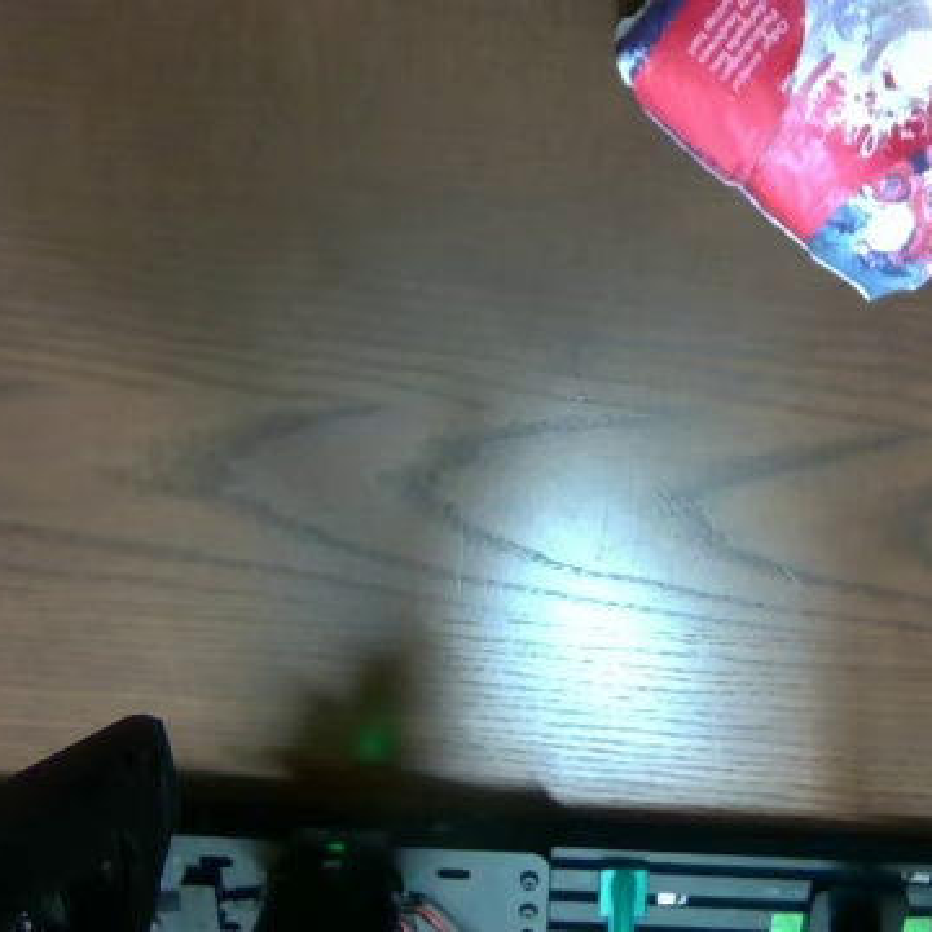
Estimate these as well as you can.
[INFO] the red snack bag seen at (x=878, y=117) sideways distance from gripper: right 9cm
[INFO] Image vertical correction to aim the fingers at the red snack bag seen at (x=878, y=117): up
[INFO] the red snack bag seen at (x=878, y=117) z distance from camera: 25cm
